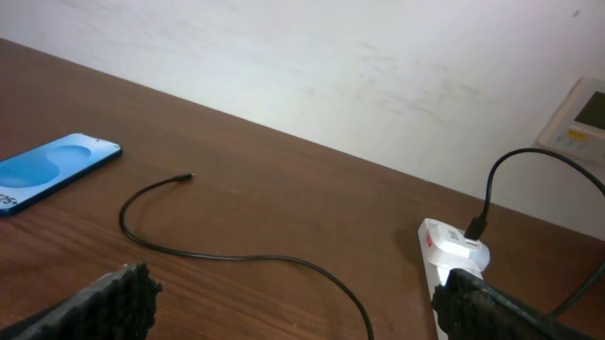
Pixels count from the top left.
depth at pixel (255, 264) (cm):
32
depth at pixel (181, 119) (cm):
57
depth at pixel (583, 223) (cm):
61
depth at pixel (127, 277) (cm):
8
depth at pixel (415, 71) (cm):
54
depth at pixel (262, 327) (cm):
26
